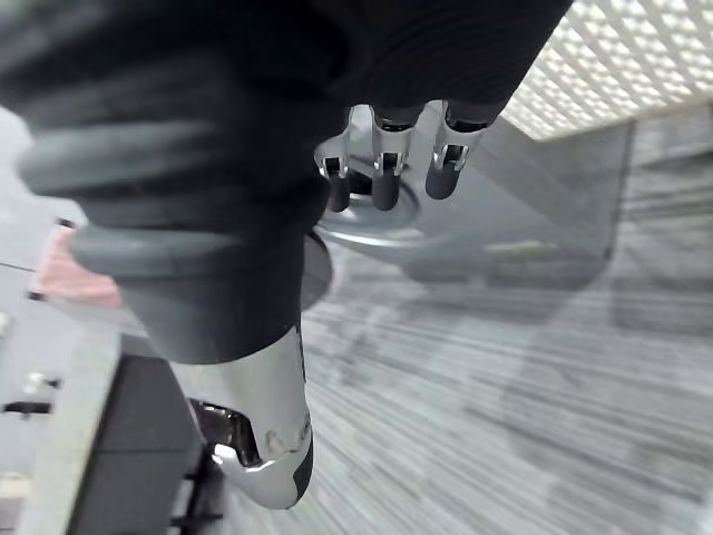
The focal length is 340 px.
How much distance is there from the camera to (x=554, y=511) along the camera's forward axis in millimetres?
524

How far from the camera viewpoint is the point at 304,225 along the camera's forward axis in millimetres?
67

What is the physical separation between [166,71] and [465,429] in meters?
0.773

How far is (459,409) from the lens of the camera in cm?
71.0

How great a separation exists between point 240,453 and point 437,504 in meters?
0.768

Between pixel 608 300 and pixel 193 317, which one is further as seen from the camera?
pixel 608 300

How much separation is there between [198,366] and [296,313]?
25mm

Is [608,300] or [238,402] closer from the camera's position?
[238,402]

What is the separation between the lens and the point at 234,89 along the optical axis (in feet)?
0.145

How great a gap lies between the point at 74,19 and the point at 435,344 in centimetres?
81.7

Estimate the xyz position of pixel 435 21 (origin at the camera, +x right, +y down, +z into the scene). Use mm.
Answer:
(11, -33, 43)

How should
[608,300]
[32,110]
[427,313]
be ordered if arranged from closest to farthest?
[32,110], [608,300], [427,313]

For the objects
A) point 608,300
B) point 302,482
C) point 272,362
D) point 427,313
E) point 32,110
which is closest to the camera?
point 32,110

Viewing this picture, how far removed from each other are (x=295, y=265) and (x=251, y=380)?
25 mm

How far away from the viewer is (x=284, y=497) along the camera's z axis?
0.096m

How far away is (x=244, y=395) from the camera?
0.072 m

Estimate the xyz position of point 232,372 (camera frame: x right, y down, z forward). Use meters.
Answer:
(-0.022, 0.018, 0.065)

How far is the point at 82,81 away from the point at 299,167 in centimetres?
3.0

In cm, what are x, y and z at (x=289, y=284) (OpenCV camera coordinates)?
(-1.2, 0.1, 6.8)

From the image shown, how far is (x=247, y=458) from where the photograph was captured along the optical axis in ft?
0.264

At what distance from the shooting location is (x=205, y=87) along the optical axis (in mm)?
44

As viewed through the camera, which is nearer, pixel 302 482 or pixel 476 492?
pixel 302 482

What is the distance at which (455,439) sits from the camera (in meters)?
0.701
